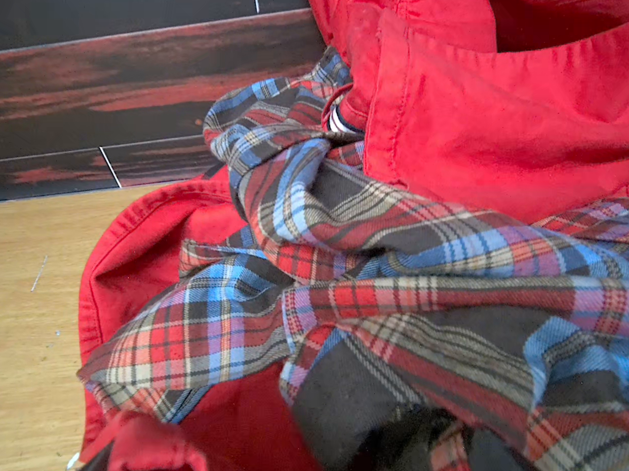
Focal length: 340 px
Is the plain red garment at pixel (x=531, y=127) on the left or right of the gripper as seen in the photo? right
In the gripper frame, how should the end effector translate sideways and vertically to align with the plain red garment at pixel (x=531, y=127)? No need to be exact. right: 13 cm, up: 6 cm
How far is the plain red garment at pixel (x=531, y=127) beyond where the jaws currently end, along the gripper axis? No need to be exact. 13 cm
